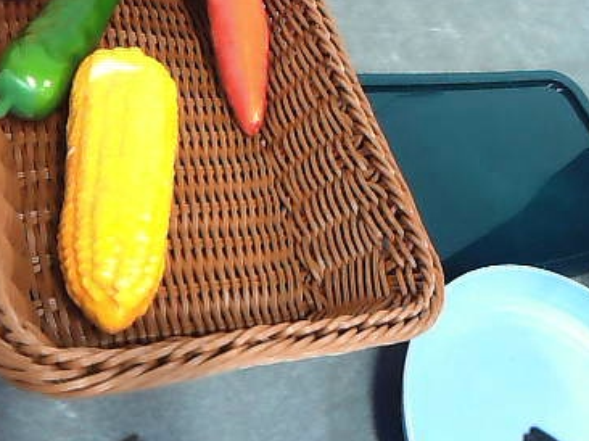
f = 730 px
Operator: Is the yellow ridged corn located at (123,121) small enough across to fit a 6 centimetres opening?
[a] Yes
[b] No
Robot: a
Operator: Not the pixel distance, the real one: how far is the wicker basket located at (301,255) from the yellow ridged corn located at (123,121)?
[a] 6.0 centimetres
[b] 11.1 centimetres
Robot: b
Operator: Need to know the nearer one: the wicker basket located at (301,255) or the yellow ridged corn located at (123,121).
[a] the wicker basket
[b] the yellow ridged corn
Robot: b
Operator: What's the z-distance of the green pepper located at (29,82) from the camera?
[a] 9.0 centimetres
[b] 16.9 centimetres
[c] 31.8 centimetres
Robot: c
